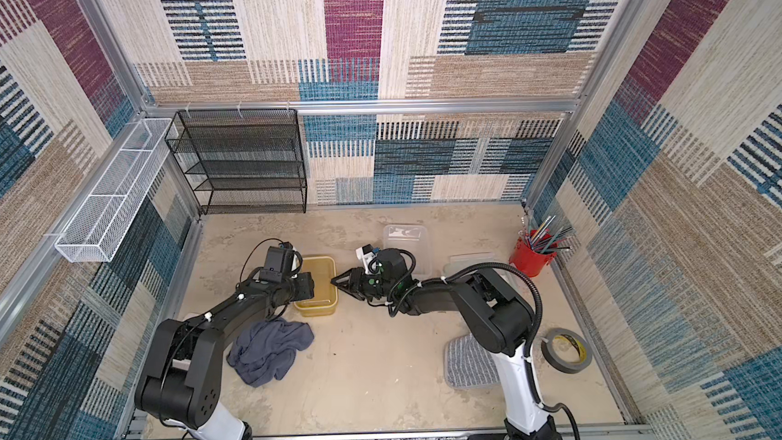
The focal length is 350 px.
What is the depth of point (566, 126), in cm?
101.2
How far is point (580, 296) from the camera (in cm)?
101.0
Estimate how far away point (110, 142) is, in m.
0.831
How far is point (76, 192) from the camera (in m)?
0.723
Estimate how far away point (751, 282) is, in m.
0.574
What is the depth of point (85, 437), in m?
0.743
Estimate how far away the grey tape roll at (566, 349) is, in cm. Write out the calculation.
Opposite edges: (566, 327), (566, 371)
True span ≈ 11.4 cm
Apparent span = 371 - 327 = 44 px
Distance = focal length * true span / apparent span = 350 * 11.4 / 44 = 90.7 cm
